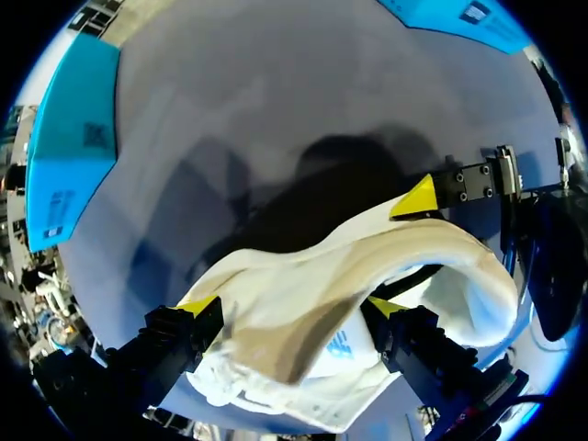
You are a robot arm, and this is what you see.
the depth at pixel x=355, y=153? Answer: 14.6 cm
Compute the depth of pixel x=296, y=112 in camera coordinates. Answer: 14.4 cm
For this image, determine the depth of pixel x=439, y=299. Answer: 10.2 cm
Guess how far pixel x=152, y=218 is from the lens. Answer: 17.8 cm
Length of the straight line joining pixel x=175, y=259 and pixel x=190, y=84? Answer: 19.3 cm
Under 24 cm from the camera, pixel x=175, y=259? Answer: yes
